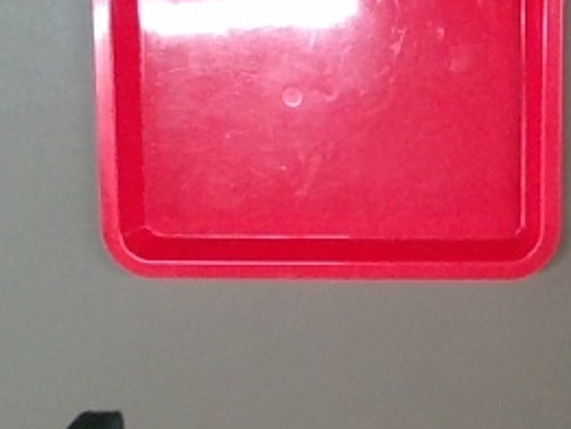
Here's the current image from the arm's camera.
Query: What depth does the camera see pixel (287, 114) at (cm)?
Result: ~63.9 cm
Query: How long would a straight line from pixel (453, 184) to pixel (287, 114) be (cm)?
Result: ~13.5 cm
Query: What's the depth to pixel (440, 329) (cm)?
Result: ~65.0 cm
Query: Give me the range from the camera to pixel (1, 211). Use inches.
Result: ~27.3 in
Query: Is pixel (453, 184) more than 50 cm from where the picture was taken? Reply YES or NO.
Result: YES
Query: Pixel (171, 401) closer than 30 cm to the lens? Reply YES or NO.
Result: NO
